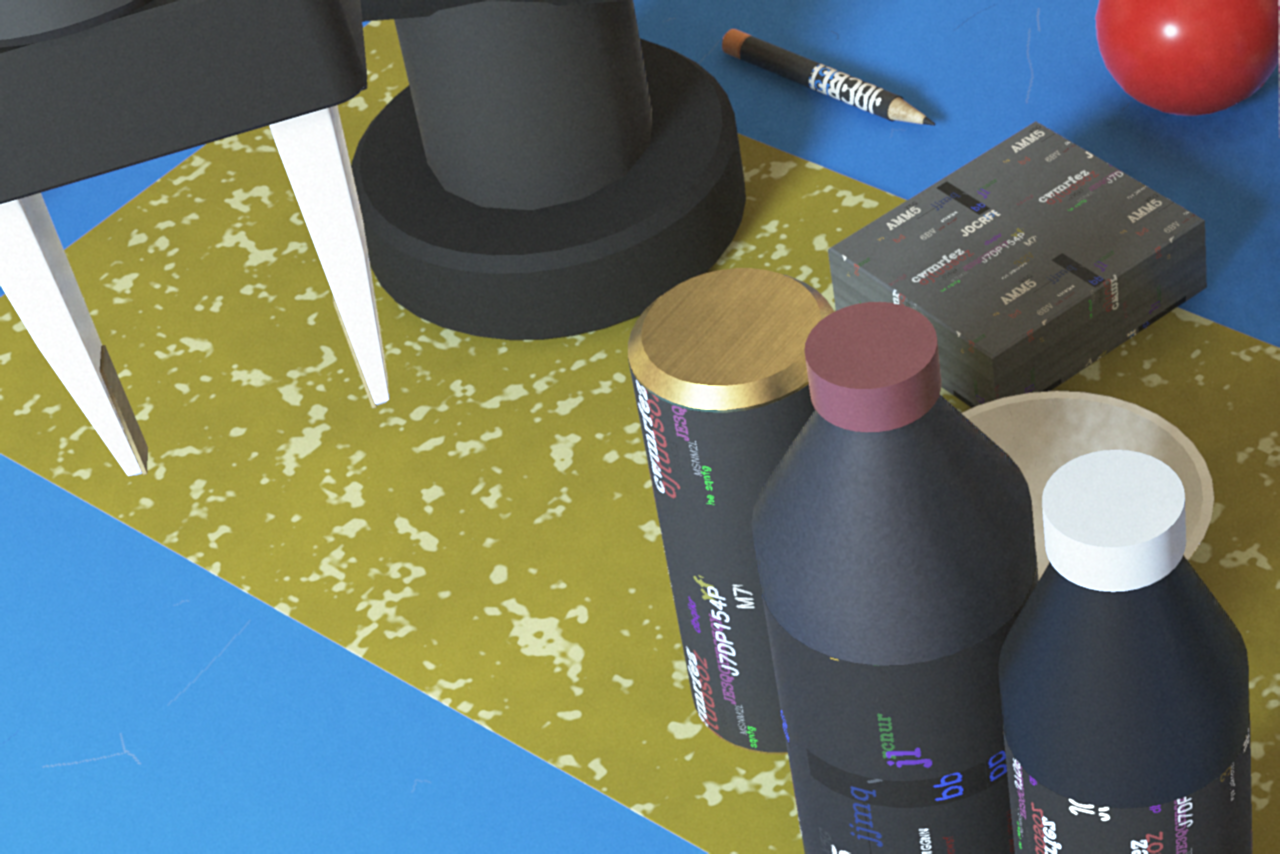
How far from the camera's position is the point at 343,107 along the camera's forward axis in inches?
43.84

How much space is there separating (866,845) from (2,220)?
28.6 centimetres

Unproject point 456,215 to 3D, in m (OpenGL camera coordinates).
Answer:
(-0.058, 0.067, -1.000)

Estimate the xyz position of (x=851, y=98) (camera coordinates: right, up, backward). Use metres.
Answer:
(0.071, 0.111, -1.067)

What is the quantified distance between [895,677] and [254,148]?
0.441 m

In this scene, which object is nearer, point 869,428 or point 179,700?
point 869,428

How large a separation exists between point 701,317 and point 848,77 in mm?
299

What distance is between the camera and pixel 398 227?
100.0 cm

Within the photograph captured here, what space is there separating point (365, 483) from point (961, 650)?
0.920ft

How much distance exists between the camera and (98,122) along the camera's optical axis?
1.920ft

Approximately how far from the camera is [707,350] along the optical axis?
78.2 centimetres

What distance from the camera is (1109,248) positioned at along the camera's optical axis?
0.954 m

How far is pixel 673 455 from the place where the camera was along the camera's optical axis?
2.591 ft

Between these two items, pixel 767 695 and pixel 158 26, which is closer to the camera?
pixel 158 26

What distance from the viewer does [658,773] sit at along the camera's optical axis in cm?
86.1

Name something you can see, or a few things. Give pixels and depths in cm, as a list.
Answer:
- pen [821, 78]: 107.4 cm

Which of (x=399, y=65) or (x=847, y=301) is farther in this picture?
(x=399, y=65)

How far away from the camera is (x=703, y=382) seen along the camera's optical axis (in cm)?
77.3
